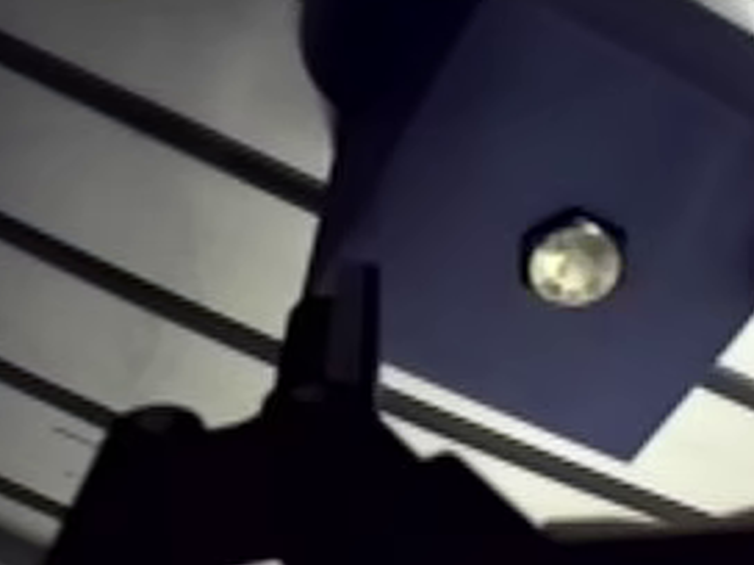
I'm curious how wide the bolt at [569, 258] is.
1.8 cm.
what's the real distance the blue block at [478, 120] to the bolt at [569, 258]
3.0 cm.
